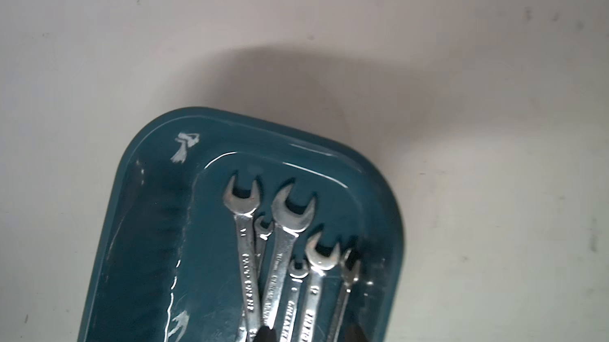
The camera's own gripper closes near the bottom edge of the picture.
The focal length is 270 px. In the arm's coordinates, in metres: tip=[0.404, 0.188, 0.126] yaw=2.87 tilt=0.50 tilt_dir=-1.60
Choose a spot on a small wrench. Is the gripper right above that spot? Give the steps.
Small wrench: at (350, 272)
Going straight down, the gripper lands at: (326, 259)
Offset right in the picture ≈ 0.018 m
Offset up in the picture ≈ -0.008 m
Picture right, in the arm's axes = (cos(yaw), sin(yaw)) = (cos(2.87), sin(2.87)) = (-0.963, 0.268)
Picture up, in the arm's axes = (-sin(yaw), cos(yaw)) = (-0.268, -0.963)
Move = offset right × picture right + offset up × picture up = 0.018 × (-0.963, 0.268) + (-0.008) × (-0.268, -0.963) = (-0.015, 0.013) m
Goal = tip + move = (0.404, 0.188) + (-0.015, 0.013) = (0.389, 0.201) m
Distance to move = √((-0.015)² + 0.013²) = 0.01985 m
Lined up (within 0.02 m)? 0.01985 < 0.02, so yes
